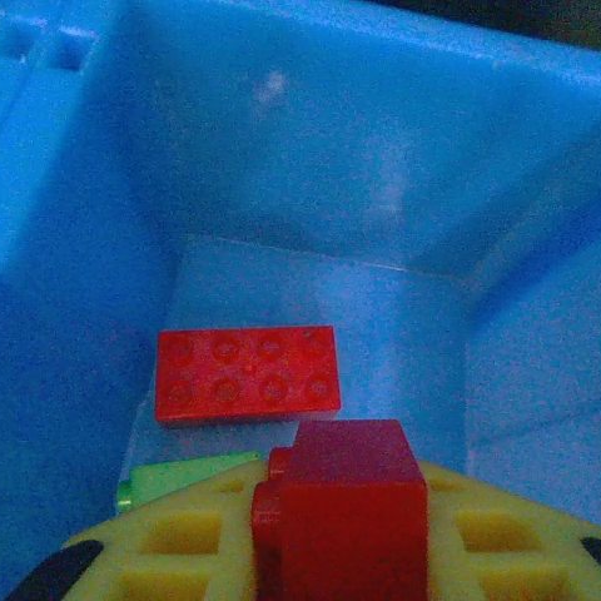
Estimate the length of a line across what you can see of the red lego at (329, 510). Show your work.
Physical span ≈ 2.4 cm
Endpoints: (252, 510), (427, 510)
Span in pixels = 427 - 252 = 175 px
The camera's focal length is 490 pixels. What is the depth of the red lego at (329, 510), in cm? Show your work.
Depth = focal length · physical span / span in pixels = 490 · 2.4 / 175 = 6.7 cm
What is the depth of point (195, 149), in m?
0.164
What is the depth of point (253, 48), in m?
0.127
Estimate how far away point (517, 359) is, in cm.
16.8
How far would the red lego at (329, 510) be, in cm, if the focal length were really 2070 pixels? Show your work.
Depth = focal length · physical span / span in pixels = 2070 · 2.4 / 175 = 28.4 cm
